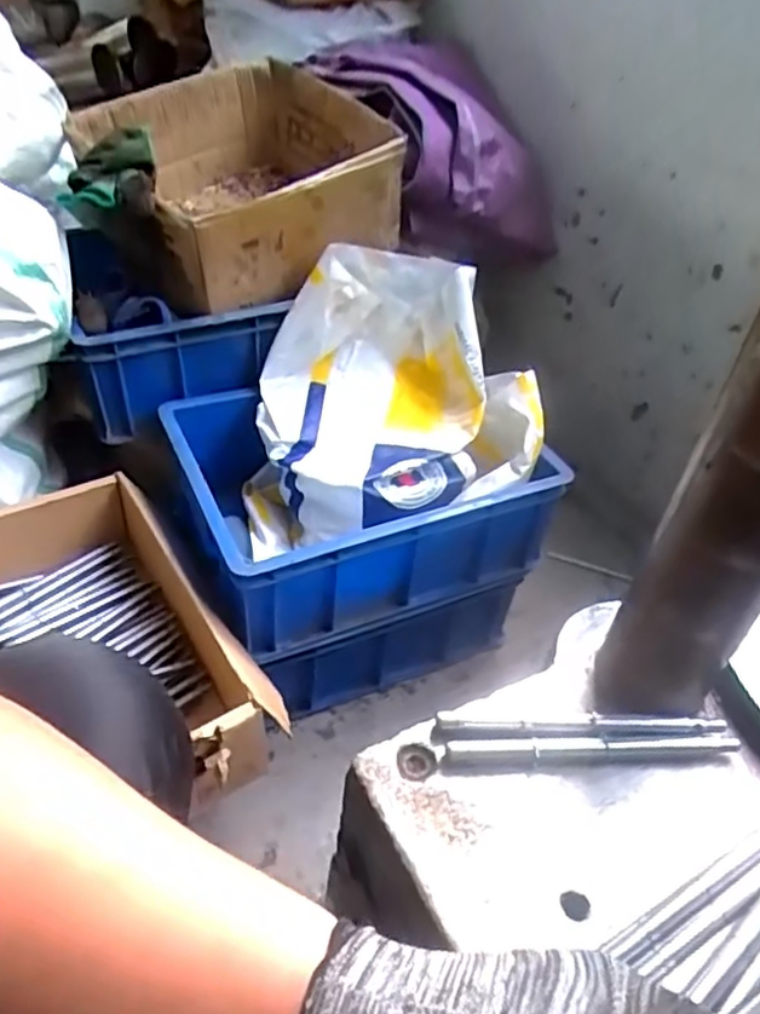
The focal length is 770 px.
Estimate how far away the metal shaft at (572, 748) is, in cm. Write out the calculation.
Edges: (444, 754), (738, 748)
Actual span ≈ 16.1 cm
Span in pixels = sqrt((738 - 444)^2 + (754 - 748)^2) = 294 px
Depth = focal length * actual span / span in pixels = 770 * 16.1 / 294 = 42.2 cm
